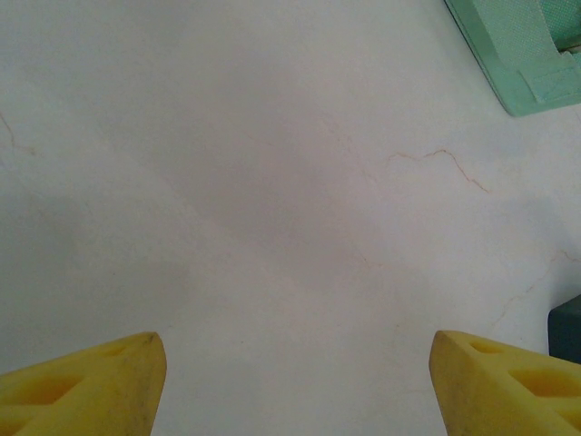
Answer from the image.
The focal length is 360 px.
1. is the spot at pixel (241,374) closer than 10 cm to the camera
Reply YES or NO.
NO
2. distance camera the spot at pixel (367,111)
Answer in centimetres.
21.2
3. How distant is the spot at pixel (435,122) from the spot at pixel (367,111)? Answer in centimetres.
7.1
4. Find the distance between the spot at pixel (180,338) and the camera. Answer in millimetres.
145
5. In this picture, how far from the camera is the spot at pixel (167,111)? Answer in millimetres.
144
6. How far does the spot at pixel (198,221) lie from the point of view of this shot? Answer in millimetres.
151
